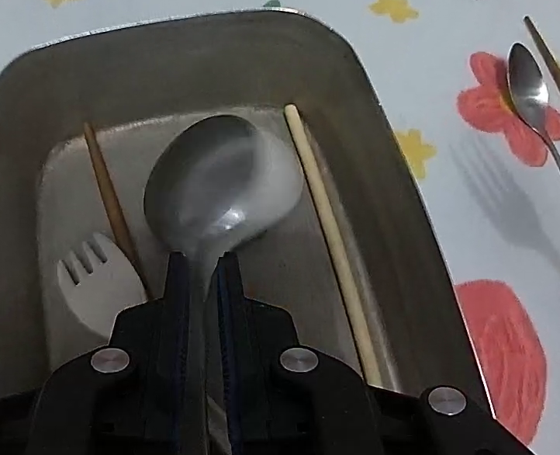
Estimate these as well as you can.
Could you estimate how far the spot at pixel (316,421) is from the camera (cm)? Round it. 7cm
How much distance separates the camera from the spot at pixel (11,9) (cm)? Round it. 20cm
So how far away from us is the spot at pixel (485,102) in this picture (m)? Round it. 0.22m
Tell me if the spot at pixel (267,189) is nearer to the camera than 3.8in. nope
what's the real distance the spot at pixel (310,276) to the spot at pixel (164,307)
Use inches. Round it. 3in
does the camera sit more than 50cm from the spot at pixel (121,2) nope
